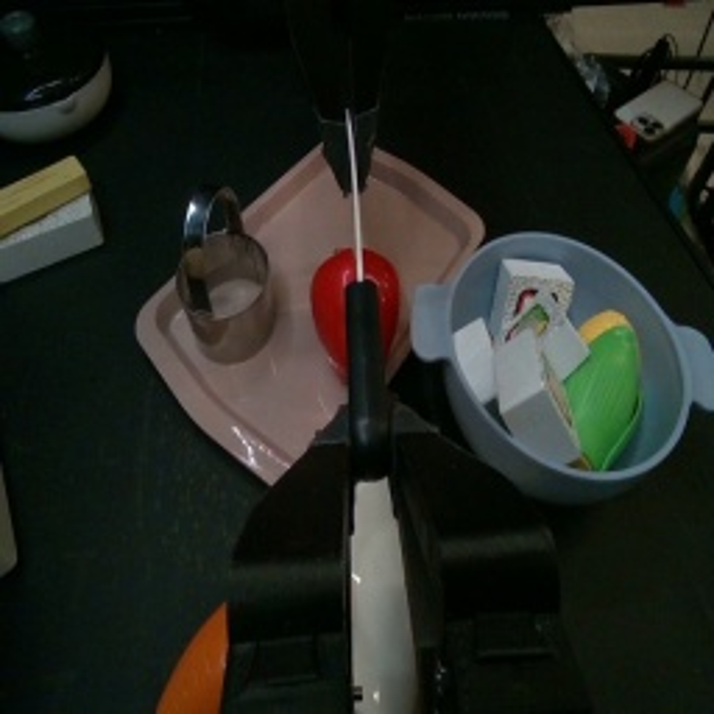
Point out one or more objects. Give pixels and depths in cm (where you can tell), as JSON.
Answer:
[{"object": "red apple", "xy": [330, 305]}, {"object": "black-handled knife", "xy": [358, 366]}, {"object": "pink tray", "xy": [266, 422], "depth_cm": 26.0}]

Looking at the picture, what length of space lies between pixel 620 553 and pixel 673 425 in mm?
61

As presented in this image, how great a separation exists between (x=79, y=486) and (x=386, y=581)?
0.564ft

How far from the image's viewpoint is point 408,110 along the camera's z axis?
431mm

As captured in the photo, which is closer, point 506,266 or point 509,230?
point 506,266

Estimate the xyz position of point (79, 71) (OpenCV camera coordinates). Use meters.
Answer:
(-0.241, -0.187, 0.373)

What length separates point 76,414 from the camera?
0.260 meters

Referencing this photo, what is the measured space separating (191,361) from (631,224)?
353 millimetres

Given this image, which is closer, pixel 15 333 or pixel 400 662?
pixel 400 662

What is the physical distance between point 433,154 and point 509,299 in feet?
0.614

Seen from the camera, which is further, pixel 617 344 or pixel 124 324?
pixel 124 324

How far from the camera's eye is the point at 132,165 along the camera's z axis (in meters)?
0.376

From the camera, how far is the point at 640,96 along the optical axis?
2.651 feet

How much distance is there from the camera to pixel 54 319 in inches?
11.56

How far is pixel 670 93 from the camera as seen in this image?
2.670 feet

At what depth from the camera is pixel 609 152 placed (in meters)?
0.407

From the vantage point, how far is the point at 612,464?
0.225 meters

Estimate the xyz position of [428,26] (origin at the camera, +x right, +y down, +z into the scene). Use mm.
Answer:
(83, -299, 518)
